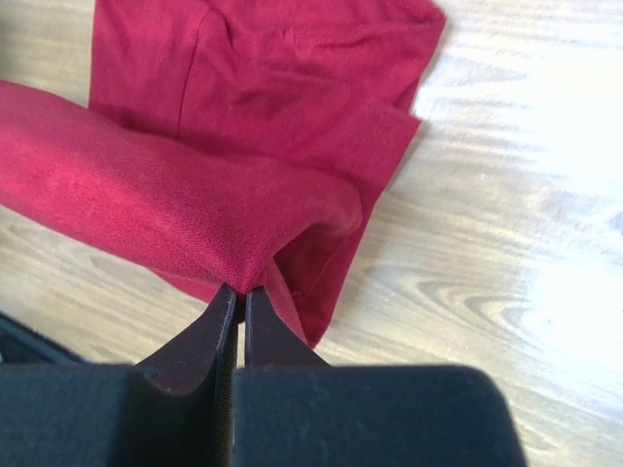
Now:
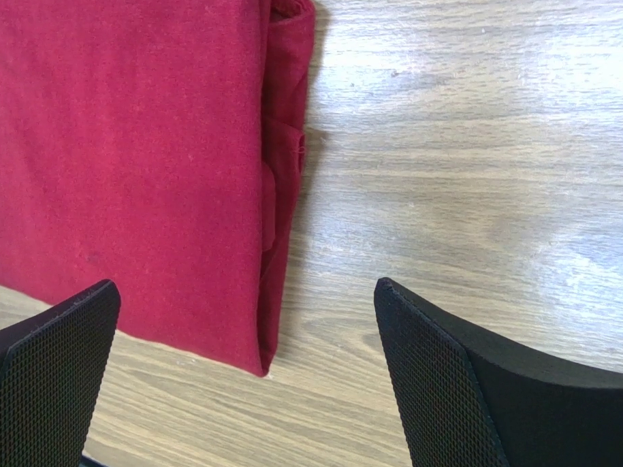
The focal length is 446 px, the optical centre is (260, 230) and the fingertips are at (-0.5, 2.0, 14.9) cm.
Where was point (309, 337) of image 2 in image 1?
[375, 284]
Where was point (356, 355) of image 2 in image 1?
[408, 298]
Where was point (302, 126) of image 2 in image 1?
[409, 106]
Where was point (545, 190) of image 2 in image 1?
[598, 175]
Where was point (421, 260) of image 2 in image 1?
[482, 222]
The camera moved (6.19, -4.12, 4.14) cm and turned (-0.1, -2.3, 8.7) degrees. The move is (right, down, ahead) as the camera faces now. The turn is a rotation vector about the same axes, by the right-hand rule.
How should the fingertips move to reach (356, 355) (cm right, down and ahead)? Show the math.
Match in image 1: (408, 298)
Lens distortion: small
Without the rotation = (408, 298) rotated by (0.1, 2.3, -8.7) degrees = (437, 273)
Disparity in y = 273 - 355 = -82 px
Pixels from centre = 273 - 230 = 43 px
Depth = (focal length · move down - pixels from centre · move ahead) / disparity = (446 · (-4.12) - 43 · 4.14) / (-82) = (-1837.52 - 178.02) / (-82) = -2015.54 / (-82) = 24.6 cm
Right of the camera = (x - centre x) · depth / focal length = (356 - 260) · 24.6 / 446 = 5.3 cm
Down from the camera = (y - centre y) · depth / focal length = (355 - 230) · 24.6 / 446 = 6.9 cm
From the fingertips = (right, down, depth) - fingertips = (5.3, 6.9, 24.6) - (-0.5, 2.0, 14.9) = (5.8, 4.9, 9.7) cm
Between the fingers? no
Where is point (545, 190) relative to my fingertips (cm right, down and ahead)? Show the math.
Match in image 1: (598, 175)
Lens distortion: small
Without the rotation = (598, 175) rotated by (0.1, 2.3, -8.7) degrees = (614, 119)
Disparity in y = 119 - 190 = -71 px
Pixels from centre = 119 - 230 = -111 px
Depth = (focal length · move down - pixels from centre · move ahead) / disparity = (446 · (-4.12) - (-111) · 4.14) / (-71) = (-1837.52 - (-459.54)) / (-71) = -1377.98 / (-71) = 19.4 cm
Right of the camera ≈ 12.6 cm
Down from the camera ≈ -1.8 cm
From the fingertips = (right, down, depth) - fingertips = (12.6, -1.8, 19.4) - (-0.5, 2.0, 14.9) = (13.1, -3.8, 4.5) cm
Between the fingers? no
